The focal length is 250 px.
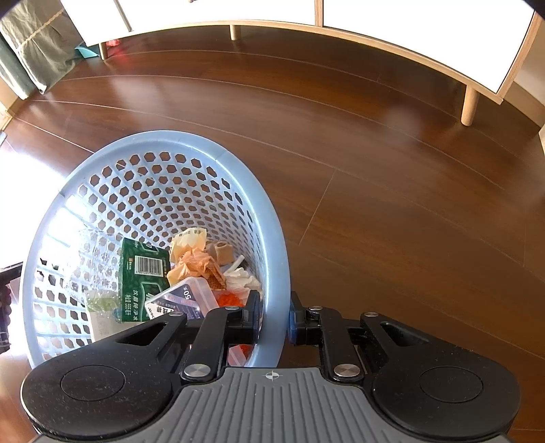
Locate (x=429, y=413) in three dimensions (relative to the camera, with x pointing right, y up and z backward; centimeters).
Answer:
(3.4, -3.9, -3.8)

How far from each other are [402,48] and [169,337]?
1.677ft

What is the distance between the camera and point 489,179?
14.07 inches

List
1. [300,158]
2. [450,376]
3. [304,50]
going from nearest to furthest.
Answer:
[450,376] → [300,158] → [304,50]

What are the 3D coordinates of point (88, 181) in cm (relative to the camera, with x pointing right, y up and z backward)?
(-15.3, 4.7, -16.5)

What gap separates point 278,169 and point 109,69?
1003mm

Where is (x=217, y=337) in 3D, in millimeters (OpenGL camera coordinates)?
(-18, -31, -75)

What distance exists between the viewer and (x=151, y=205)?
215mm

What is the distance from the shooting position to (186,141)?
0.151 metres

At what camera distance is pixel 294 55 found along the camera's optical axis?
1.803 feet

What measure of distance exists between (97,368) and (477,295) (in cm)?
42.9

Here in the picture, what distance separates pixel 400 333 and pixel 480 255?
371 millimetres

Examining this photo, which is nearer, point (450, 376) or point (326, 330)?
point (450, 376)

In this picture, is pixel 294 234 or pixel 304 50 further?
pixel 304 50

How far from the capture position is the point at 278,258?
12.1 centimetres

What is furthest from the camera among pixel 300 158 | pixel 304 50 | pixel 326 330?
pixel 304 50

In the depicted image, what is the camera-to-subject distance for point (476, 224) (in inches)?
12.99

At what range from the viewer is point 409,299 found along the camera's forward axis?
0.304m

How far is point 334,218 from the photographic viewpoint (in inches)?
14.19

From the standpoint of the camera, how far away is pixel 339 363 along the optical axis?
6.2cm

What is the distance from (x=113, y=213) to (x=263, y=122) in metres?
0.348

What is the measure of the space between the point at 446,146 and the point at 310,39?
517 millimetres

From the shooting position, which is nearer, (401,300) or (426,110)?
(401,300)
